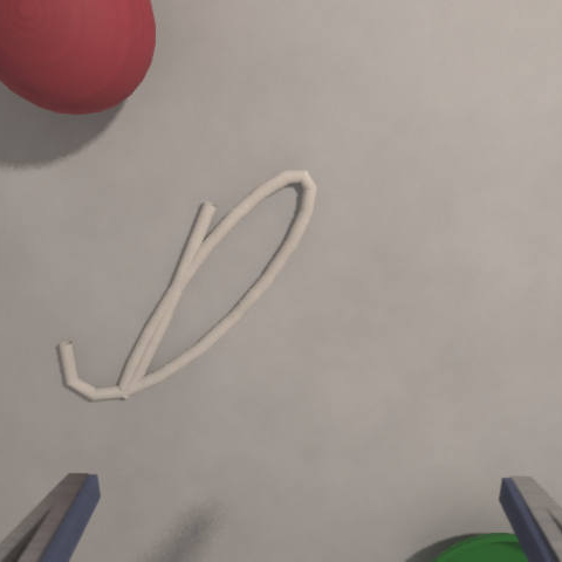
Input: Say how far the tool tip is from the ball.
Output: about 13.6 centimeters
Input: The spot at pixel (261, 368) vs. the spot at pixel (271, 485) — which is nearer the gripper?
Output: the spot at pixel (261, 368)
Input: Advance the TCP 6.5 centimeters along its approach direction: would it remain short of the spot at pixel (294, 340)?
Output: yes
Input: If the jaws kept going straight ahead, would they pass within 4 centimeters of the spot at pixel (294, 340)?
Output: yes
